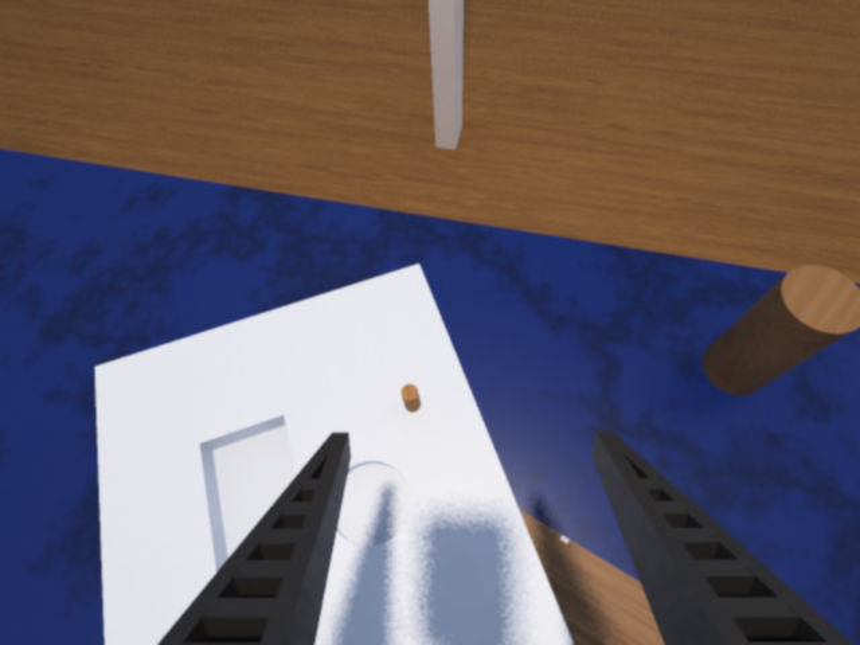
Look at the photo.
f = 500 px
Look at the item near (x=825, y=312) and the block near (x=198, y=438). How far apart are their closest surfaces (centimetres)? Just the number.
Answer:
14.0
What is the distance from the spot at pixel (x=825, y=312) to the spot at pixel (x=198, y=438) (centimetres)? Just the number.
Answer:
28.3
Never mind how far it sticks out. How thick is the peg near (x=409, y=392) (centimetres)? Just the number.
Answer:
0.8
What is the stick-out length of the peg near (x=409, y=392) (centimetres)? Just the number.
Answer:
1.7
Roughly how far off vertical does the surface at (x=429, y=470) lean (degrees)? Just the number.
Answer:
90
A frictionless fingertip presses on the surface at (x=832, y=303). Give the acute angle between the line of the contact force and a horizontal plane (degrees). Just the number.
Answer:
90
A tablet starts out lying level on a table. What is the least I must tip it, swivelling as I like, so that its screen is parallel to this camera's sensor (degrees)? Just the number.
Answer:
27
